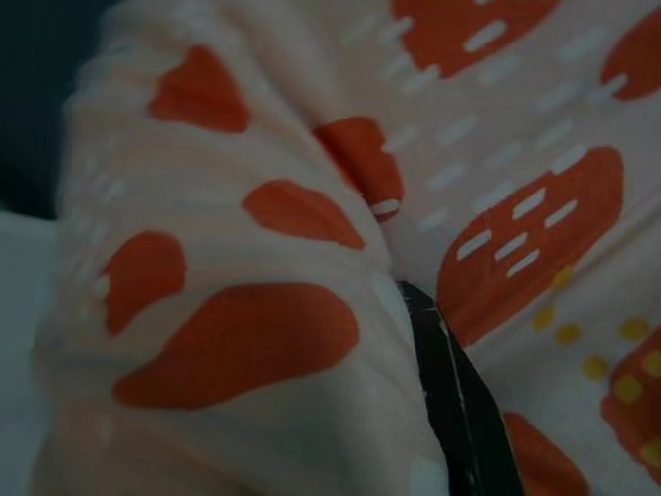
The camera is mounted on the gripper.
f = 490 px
For this image, determine the depth of the spot at (591, 459). Give it in meters. Return JSON.
Answer: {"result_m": 0.077}
From the camera, how far is the spot at (209, 488), in meters? Return JSON.
Answer: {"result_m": 0.064}
Find the depth of the spot at (654, 345). Give it in meters. Return JSON.
Answer: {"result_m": 0.082}
